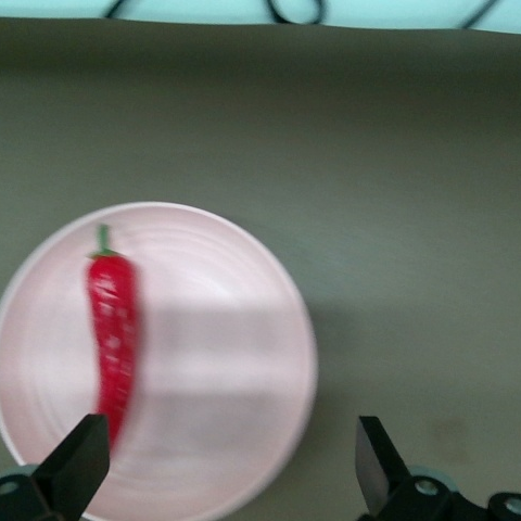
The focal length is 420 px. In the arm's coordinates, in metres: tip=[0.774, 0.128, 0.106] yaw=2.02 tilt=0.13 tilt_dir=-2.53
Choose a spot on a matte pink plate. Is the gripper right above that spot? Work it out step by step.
Matte pink plate: at (234, 326)
Spot straight below the gripper: (249, 366)
Error right in the image ~ -0.009 m
Error up in the image ~ 0.027 m
Image right, in the arm's axes = (cos(yaw), sin(yaw)) = (cos(2.02), sin(2.02)) = (-0.434, 0.901)
Image up, in the arm's axes = (-sin(yaw), cos(yaw)) = (-0.901, -0.434)
Move = error right * image right + error up * image up = -0.009 * (-0.434, 0.901) + 0.027 * (-0.901, -0.434) = (-0.020, -0.020) m
New position = tip + move = (0.774, 0.128) + (-0.020, -0.020) = (0.754, 0.108) m
Distance to move = sqrt((-0.020)**2 + (-0.020)**2) = 0.028 m
Lined up (within 0.02 m)? 0.028 >= 0.02, so no
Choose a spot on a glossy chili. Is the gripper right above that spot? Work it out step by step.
Glossy chili: at (113, 337)
Spot straight below the gripper: (249, 366)
Error right in the image ~ -0.084 m
Error up in the image ~ 0.023 m
Image right, in the arm's axes = (cos(yaw), sin(yaw)) = (cos(2.02), sin(2.02)) = (-0.434, 0.901)
Image up, in the arm's axes = (-sin(yaw), cos(yaw)) = (-0.901, -0.434)
Move = error right * image right + error up * image up = -0.084 * (-0.434, 0.901) + 0.023 * (-0.901, -0.434) = (0.016, -0.086) m
New position = tip + move = (0.774, 0.128) + (0.016, -0.086) = (0.790, 0.042) m
Distance to move = sqrt(0.016**2 + (-0.086)**2) = 0.087 m
Lined up (within 0.02 m)? 0.087 >= 0.02, so no
